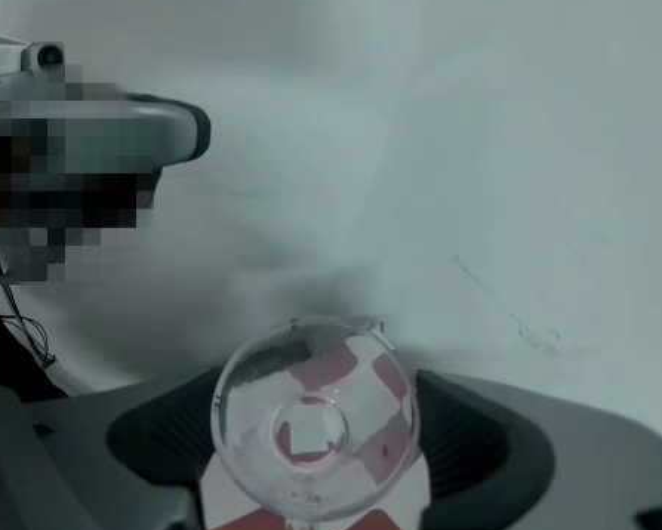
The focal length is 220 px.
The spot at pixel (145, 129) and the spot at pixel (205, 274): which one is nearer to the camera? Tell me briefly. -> Should be the spot at pixel (145, 129).
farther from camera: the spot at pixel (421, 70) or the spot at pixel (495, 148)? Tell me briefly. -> The spot at pixel (421, 70).
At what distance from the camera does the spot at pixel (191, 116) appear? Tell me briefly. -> Roughly 6.4 centimetres from the viewpoint.
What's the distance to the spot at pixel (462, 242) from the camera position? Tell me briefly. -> 29.8 centimetres, roughly.
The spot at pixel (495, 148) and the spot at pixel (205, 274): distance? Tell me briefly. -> Roughly 51.1 centimetres.
